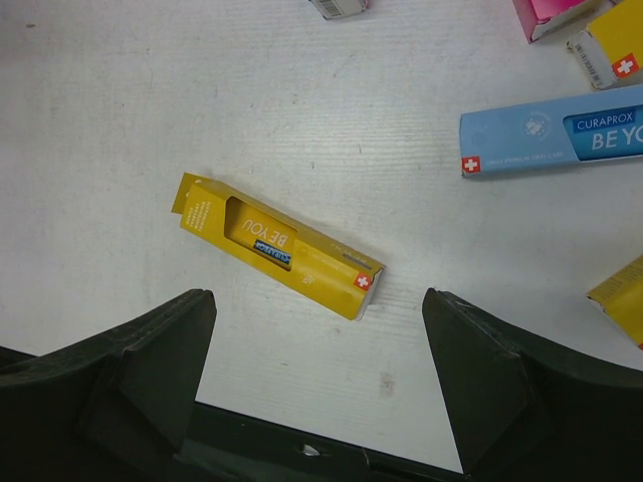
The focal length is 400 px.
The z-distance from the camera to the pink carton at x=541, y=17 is 21.9 centimeters.
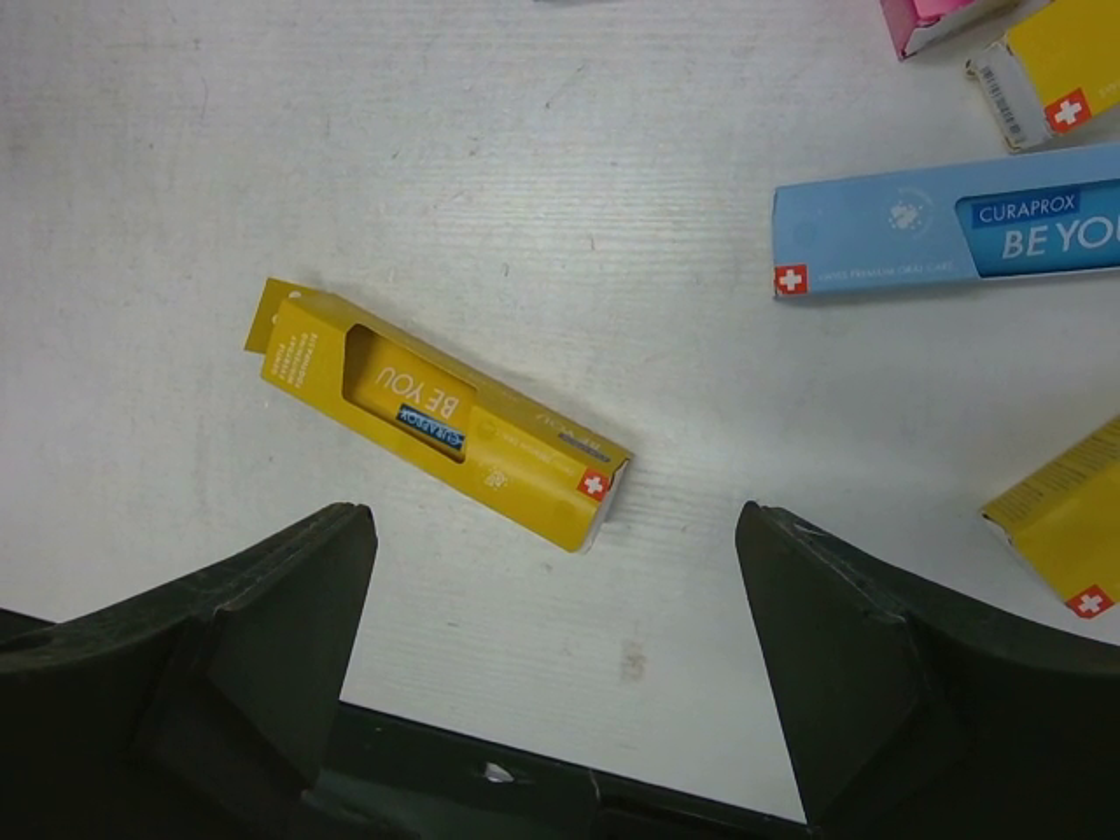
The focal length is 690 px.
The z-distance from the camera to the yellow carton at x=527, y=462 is 26.7 centimeters.
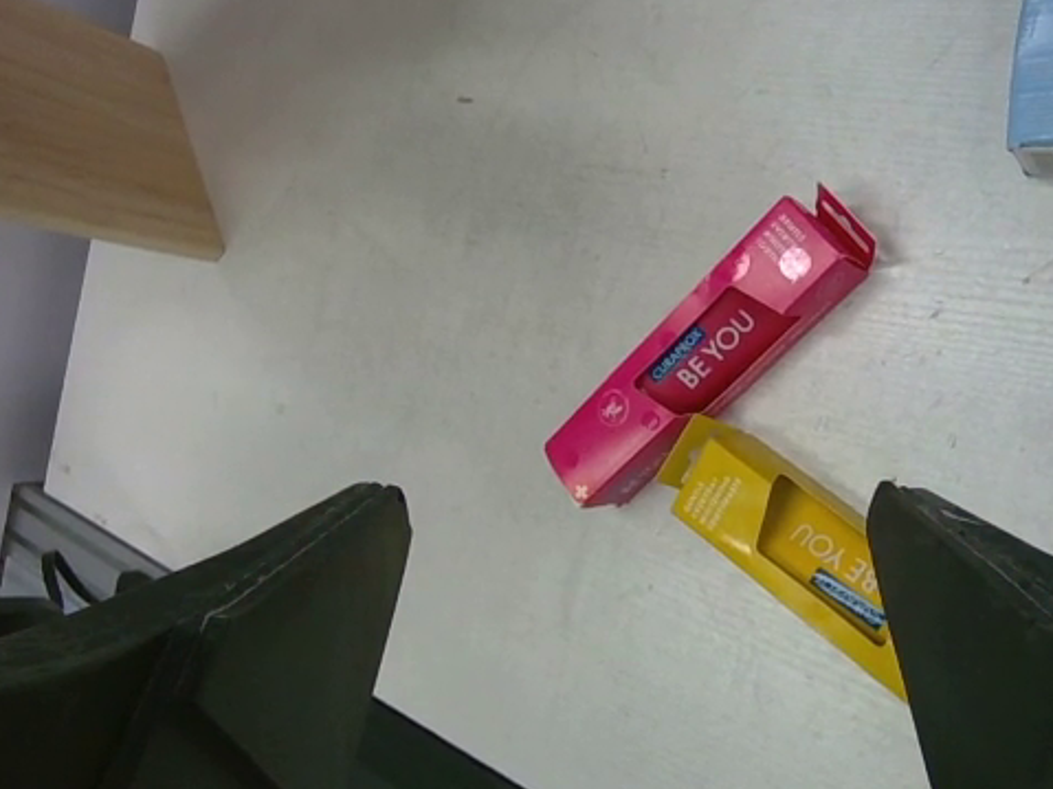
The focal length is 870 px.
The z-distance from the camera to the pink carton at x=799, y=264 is 34.5 centimeters.
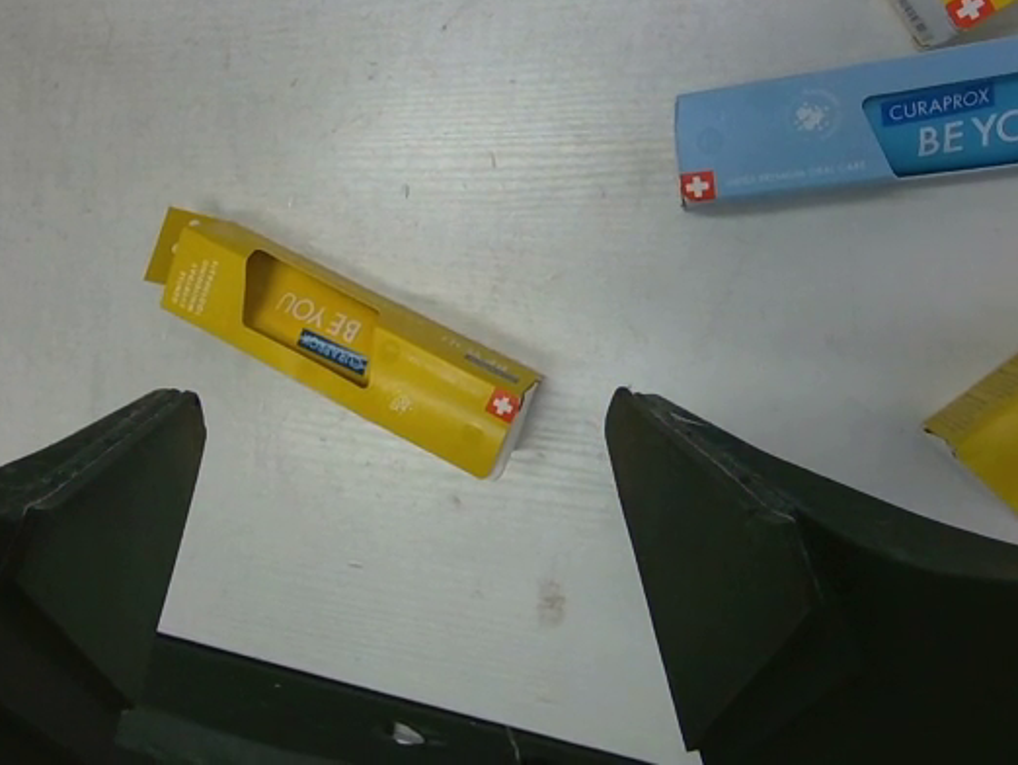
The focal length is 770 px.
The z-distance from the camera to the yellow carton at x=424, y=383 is 28.9 centimeters.
